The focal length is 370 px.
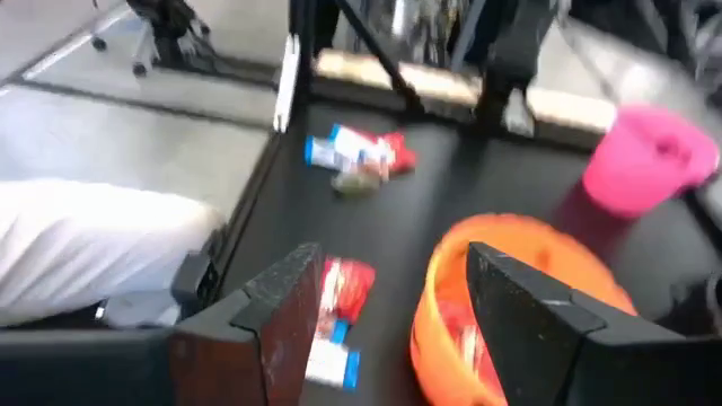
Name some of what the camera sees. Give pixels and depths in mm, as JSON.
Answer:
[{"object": "bucket", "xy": [432, 338], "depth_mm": 295}, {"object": "candy", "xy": [337, 294], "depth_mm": 401}]

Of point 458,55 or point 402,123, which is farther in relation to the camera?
point 458,55

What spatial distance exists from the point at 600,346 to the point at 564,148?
0.750m

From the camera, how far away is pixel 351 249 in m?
0.472

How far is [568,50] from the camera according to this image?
10.586 ft

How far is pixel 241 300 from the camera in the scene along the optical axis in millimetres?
70

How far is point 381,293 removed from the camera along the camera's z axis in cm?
43.5

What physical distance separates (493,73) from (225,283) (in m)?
0.532

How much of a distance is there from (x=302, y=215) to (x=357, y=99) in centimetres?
29.4

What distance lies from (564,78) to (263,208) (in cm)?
303.7

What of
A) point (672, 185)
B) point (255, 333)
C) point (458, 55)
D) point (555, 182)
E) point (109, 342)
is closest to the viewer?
point (109, 342)

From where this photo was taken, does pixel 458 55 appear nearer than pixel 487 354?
No

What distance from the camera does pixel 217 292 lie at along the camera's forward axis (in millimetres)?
406

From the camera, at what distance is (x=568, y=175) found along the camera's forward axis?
2.125 ft

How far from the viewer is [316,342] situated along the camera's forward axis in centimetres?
38.1

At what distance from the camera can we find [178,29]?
64.3cm

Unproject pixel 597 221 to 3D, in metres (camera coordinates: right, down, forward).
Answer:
(0.374, 0.031, 0.576)

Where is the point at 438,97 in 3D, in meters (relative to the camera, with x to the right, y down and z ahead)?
(0.155, -0.207, 0.731)
